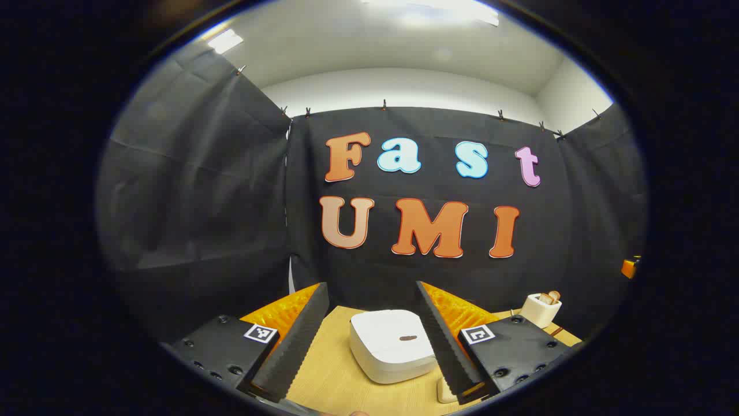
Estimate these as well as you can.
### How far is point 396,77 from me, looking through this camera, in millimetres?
1061 mm

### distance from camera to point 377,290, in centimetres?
86.4 cm

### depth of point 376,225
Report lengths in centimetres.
89.4 cm

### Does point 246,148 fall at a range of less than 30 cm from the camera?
nope

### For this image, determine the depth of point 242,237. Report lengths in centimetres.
68.2 cm

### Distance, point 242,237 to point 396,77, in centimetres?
156.0 cm

